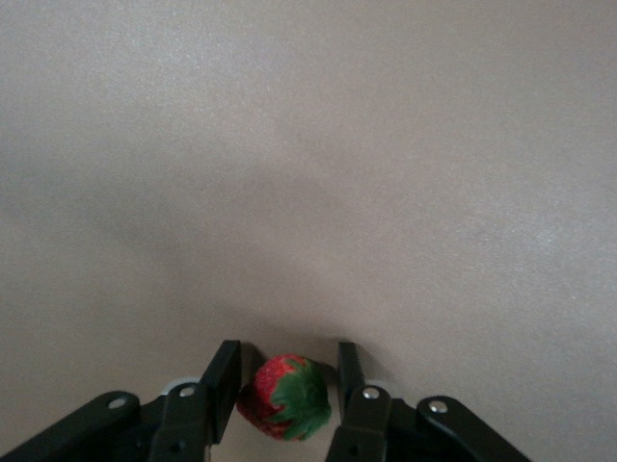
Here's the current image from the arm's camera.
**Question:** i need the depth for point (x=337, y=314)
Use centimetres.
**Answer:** 15.1

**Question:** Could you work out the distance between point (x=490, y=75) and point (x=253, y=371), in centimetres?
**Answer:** 15.0

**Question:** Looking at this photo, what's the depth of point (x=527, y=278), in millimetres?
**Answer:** 143

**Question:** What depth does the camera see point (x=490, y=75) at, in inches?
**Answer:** 5.6

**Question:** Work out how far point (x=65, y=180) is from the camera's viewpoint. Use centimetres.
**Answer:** 16.0

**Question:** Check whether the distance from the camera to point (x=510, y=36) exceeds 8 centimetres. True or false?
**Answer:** True

